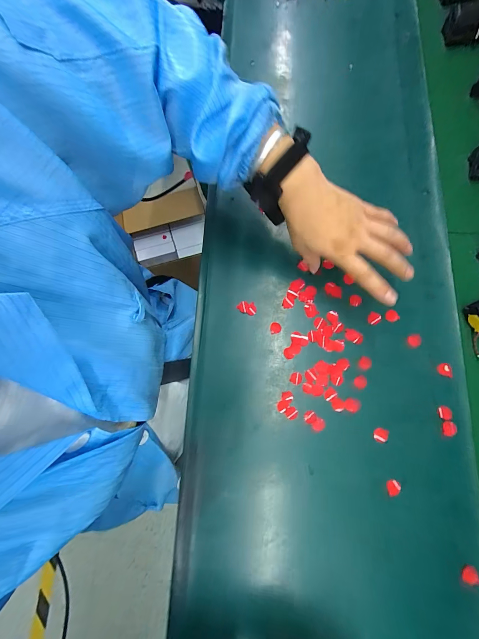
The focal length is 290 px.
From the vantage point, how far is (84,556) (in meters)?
1.012

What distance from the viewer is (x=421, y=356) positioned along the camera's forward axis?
372mm

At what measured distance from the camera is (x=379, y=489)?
0.349m

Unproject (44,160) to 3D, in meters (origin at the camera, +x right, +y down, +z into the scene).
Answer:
(-0.128, -0.105, 0.188)

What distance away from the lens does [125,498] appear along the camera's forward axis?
461 millimetres

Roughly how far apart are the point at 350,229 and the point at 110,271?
0.252 meters

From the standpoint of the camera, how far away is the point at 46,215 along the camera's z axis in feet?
0.635

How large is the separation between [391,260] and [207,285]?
237mm

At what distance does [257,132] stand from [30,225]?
21.0 centimetres

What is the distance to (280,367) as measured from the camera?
1.258 ft

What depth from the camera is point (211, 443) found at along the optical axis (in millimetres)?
370

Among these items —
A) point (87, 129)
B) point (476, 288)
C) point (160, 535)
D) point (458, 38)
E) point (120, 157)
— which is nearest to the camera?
point (87, 129)

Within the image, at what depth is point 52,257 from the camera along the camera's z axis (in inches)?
7.95

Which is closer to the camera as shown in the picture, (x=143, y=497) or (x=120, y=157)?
(x=120, y=157)

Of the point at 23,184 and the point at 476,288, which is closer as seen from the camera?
the point at 23,184

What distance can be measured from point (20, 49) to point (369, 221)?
31.9cm

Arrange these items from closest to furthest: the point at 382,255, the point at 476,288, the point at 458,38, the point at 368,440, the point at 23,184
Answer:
the point at 23,184
the point at 382,255
the point at 368,440
the point at 476,288
the point at 458,38

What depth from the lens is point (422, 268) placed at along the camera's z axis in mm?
403

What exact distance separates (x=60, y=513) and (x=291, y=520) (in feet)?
0.810

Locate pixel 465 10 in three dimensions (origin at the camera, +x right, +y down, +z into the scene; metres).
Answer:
(0.404, -0.551, 0.472)

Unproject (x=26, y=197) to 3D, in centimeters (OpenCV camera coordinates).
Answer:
(-13.6, -7.9, 18.5)

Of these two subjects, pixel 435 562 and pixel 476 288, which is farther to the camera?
pixel 476 288

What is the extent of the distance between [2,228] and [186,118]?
7.47 inches
